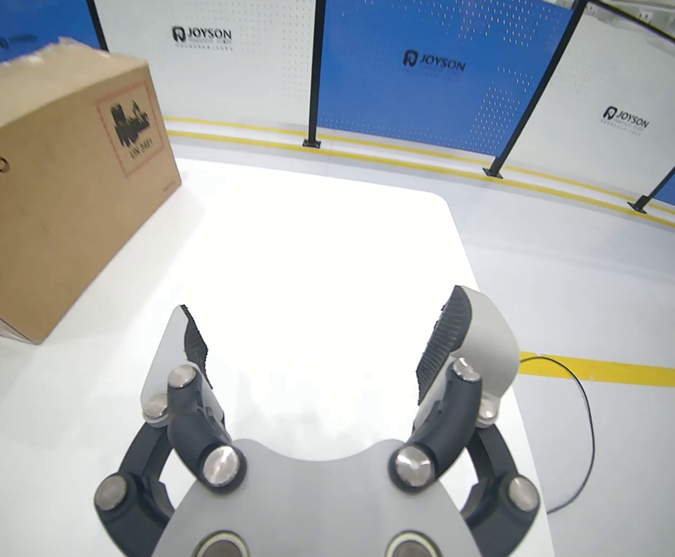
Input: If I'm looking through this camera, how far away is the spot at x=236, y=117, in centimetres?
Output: About 197.1 cm.
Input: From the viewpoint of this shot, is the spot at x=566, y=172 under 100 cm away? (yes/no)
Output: No.
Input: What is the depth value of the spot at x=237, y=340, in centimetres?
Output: Its depth is about 25.8 cm.
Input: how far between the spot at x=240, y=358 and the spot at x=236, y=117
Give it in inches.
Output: Looks like 89.5 in.
